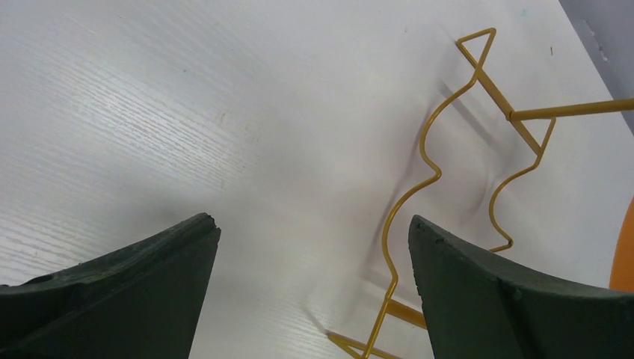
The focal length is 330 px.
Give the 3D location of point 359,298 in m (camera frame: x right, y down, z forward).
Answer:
(0.037, 0.111, 0.314)

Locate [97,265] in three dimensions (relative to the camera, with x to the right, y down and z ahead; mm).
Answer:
(-60, 22, 86)

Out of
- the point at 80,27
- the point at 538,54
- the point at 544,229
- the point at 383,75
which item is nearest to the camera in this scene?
the point at 80,27

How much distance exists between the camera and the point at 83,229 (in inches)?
7.80

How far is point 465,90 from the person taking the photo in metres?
0.362

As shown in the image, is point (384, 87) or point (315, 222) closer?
point (315, 222)

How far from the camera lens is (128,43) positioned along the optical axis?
0.671 ft

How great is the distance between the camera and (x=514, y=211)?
44.6cm

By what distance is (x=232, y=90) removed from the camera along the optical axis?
240 mm

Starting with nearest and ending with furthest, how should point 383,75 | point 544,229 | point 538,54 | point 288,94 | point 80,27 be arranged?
point 80,27 → point 288,94 → point 383,75 → point 538,54 → point 544,229

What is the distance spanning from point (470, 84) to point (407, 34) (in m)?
0.099

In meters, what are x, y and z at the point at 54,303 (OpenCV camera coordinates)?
(-0.050, 0.023, 0.060)

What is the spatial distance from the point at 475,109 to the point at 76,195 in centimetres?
39.9

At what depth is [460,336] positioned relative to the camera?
0.091 meters

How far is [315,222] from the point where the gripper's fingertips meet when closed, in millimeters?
135

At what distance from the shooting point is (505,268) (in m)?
0.085

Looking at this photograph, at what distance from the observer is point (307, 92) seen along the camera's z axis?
0.272 m

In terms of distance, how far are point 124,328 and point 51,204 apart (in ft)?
0.510

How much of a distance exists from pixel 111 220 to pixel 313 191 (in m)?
0.149

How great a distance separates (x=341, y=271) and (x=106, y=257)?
230 millimetres

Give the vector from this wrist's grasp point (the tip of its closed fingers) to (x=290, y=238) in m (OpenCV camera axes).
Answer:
(-0.021, 0.029, 0.122)

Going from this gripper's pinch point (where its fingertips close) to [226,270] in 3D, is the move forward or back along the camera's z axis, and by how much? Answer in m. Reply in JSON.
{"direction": "forward", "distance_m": 0.096}

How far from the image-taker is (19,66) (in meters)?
0.179

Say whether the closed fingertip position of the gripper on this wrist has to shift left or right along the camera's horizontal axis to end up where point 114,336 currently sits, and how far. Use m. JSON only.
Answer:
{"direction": "left", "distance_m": 0.045}

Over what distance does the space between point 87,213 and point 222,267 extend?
9.4 cm

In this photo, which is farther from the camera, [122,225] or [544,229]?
[544,229]

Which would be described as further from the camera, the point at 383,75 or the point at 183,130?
the point at 383,75
